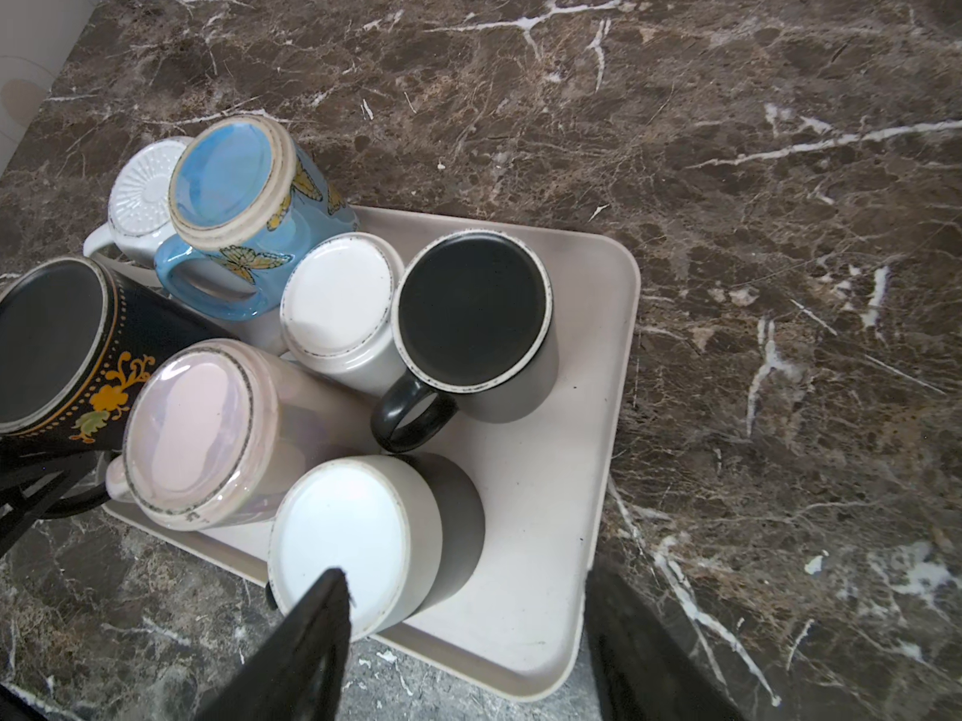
Operator: If the frame stays fixed, which way must the picture move to put the blue butterfly-printed mug in the centre, right or left?
Robot: right
Operator: Suppose I mirror this picture across its vertical axis. Would the blue butterfly-printed mug then appear on the right or left?
Robot: right
